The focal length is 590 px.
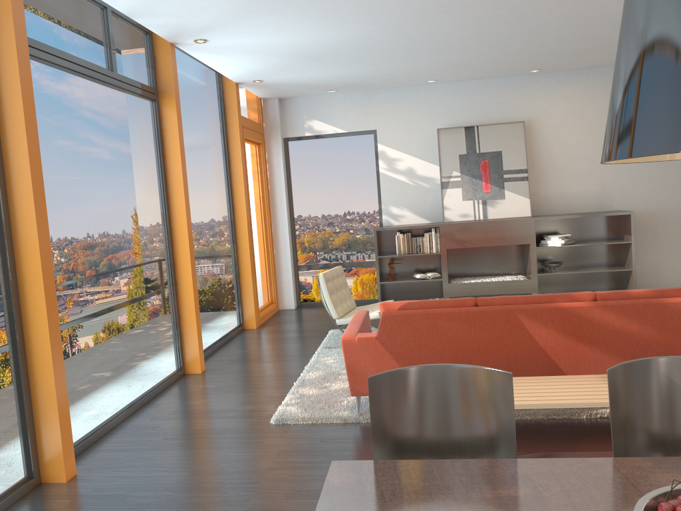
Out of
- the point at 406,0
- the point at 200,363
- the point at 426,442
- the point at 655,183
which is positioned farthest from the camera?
the point at 655,183

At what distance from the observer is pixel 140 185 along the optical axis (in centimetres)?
514

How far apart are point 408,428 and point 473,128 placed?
22.6 ft

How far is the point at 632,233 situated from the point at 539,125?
195cm

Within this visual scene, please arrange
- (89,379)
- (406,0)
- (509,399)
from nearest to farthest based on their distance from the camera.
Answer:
(509,399)
(89,379)
(406,0)

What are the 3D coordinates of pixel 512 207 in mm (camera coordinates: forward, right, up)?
(8156, 2377, 596)

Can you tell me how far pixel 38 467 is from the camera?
356 centimetres

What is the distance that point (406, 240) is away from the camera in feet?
26.5

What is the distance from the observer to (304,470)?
3.49m

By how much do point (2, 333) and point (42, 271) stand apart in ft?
1.33

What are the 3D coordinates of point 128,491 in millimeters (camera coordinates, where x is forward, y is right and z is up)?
(3379, -1213, -1380)

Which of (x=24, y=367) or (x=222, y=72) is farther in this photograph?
(x=222, y=72)

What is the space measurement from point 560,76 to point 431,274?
330 centimetres

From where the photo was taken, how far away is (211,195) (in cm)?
689

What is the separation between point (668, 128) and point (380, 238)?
7.59m

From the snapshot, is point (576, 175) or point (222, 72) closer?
point (222, 72)

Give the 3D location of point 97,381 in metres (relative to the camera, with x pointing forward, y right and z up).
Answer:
(4.29, -1.77, -0.96)

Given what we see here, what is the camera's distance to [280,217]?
8.82 metres

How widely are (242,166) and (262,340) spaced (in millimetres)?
2225

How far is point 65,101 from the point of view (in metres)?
4.11

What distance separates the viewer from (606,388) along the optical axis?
11.3 ft

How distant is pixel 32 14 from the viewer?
3.81 metres

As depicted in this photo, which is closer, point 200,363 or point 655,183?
point 200,363
